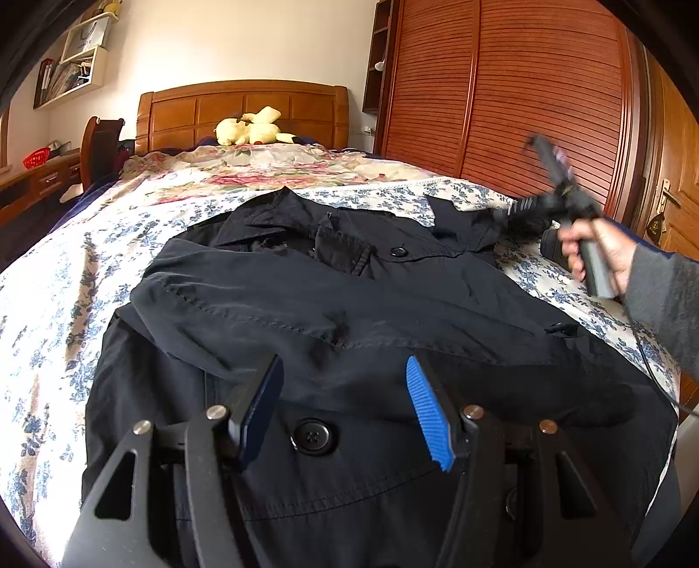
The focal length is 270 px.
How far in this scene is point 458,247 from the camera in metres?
0.375

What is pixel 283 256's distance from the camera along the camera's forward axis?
32.0cm

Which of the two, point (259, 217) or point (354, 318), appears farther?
point (259, 217)

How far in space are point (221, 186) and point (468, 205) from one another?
0.710m

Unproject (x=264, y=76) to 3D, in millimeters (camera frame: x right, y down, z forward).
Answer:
(-559, -1453, 1331)

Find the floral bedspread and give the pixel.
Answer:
[66, 280]

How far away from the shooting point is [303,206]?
0.471m

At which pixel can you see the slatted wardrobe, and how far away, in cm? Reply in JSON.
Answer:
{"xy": [524, 96], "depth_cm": 62.0}

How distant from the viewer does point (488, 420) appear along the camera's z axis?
0.068 m

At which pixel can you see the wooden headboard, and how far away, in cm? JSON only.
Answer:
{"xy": [245, 109], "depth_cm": 134.3}

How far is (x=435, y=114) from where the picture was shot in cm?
107.3

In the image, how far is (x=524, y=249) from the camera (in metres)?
0.476

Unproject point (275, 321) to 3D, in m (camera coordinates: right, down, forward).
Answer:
(-0.059, 0.025, 0.212)

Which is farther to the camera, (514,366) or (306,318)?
(306,318)

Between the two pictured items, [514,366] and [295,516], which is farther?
[514,366]

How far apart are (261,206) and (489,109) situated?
38.91 inches

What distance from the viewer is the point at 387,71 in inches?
49.10

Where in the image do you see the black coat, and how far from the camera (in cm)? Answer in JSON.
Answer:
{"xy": [350, 315], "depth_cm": 24.0}

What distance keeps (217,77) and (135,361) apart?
193.0 cm

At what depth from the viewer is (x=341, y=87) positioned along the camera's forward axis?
154.9 centimetres

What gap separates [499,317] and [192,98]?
75.70 inches
